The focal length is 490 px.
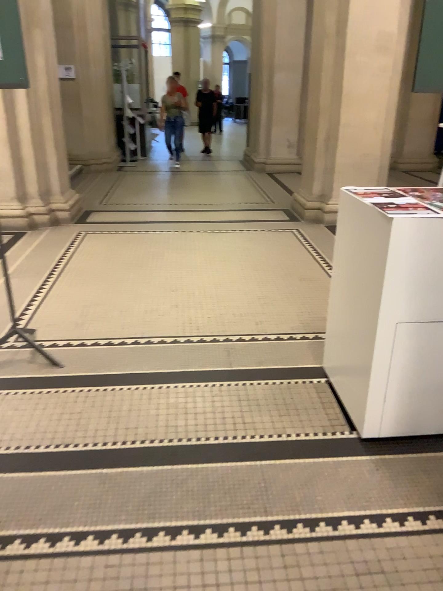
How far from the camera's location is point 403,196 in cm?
211

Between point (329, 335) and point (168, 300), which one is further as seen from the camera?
point (168, 300)

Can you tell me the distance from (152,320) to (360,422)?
1598mm

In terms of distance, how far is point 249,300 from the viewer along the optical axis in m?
3.57

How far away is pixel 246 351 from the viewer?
2879 millimetres

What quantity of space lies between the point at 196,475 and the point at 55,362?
1190mm

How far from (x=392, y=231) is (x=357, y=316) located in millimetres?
450

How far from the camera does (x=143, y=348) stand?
289cm

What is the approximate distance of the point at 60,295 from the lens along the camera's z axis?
3.59 m

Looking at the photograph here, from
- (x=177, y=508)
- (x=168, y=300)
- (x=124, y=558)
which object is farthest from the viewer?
(x=168, y=300)

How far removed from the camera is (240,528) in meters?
1.69

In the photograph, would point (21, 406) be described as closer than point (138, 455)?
No

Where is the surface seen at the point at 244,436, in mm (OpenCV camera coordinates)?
(106, 650, 2162)

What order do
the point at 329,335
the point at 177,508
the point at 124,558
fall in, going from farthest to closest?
1. the point at 329,335
2. the point at 177,508
3. the point at 124,558

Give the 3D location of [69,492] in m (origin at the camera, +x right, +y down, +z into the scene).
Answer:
(-0.57, 0.76, 1.84)

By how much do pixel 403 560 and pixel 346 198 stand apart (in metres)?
1.37

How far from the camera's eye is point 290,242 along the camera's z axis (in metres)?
4.90

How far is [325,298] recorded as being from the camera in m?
3.64

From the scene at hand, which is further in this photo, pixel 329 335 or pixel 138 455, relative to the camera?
pixel 329 335

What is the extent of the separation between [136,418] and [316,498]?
893 millimetres

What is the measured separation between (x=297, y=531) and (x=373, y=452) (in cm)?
56

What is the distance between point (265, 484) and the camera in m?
1.89

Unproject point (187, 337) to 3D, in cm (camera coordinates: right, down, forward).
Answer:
(-21, 30, 303)
